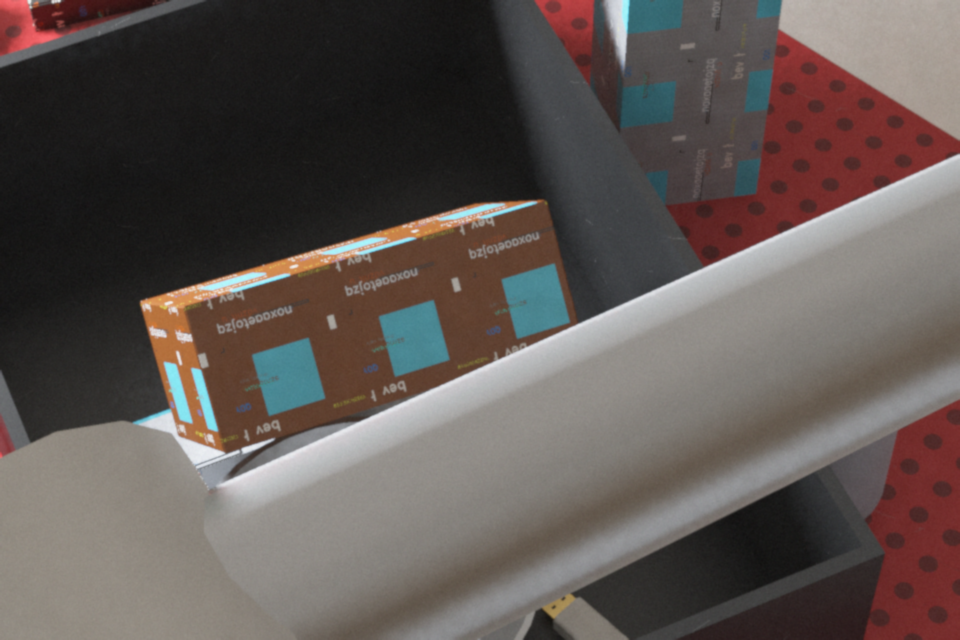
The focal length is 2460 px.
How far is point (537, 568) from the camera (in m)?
0.587
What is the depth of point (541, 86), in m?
1.171
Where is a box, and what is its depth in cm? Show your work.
Pixel: (358, 323)
Endpoints: (163, 383), (563, 267)
Size in pixels = √((563 − 163)² + (383 − 267)²) = 416 px
True size ≈ 18.0 cm
Depth = focal length × true size / size in pixels = 2460 × 18.0 / 416 = 106.4 cm
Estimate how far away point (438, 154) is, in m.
1.254
